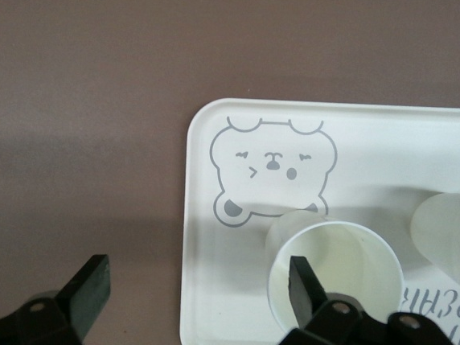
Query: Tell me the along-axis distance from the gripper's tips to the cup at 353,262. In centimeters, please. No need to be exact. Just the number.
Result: 6
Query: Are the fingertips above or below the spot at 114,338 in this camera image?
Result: above
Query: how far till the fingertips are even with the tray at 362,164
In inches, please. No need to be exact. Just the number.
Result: 4
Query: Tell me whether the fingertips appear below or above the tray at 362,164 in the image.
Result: below
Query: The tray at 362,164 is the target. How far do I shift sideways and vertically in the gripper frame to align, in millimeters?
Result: 127 to the right, 47 up
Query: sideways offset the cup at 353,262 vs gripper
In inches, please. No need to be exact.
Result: 4 to the right
